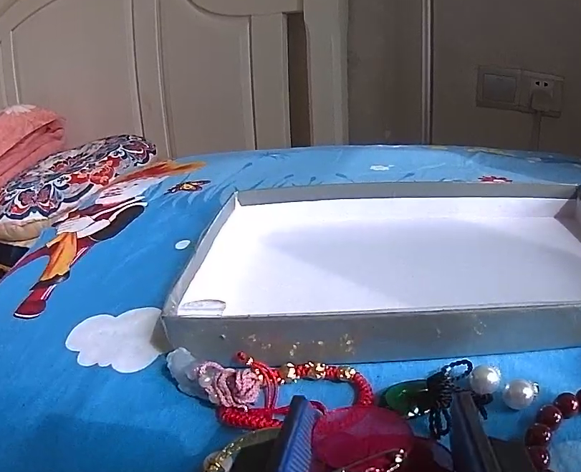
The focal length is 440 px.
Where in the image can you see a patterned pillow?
(69, 180)

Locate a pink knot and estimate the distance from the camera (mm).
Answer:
[241,388], 177 mm

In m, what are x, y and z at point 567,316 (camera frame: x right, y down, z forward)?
(0.132, 0.036, 0.180)

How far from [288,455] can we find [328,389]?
10.7cm

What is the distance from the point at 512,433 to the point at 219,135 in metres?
0.948

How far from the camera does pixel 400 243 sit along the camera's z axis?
30.9 centimetres

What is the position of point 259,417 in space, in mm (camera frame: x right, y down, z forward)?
(-15, 76, 177)

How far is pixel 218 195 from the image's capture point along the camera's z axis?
45.3 centimetres

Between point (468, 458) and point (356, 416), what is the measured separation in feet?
0.144

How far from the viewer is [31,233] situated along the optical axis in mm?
679

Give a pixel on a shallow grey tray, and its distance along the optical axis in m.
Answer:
[420,327], 0.191 m

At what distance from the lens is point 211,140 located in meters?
1.021

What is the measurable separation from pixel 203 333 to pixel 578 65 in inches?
34.46

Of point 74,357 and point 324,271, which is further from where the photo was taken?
point 324,271

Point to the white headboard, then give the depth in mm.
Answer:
(155,44), 974 mm

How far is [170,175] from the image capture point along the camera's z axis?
1.707ft

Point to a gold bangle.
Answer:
[234,450]

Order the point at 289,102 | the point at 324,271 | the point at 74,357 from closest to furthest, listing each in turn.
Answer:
1. the point at 74,357
2. the point at 324,271
3. the point at 289,102

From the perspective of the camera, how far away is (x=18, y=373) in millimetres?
230

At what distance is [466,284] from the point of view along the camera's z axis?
25.5 centimetres

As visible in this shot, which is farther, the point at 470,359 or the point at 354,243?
the point at 354,243

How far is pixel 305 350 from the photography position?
204 mm
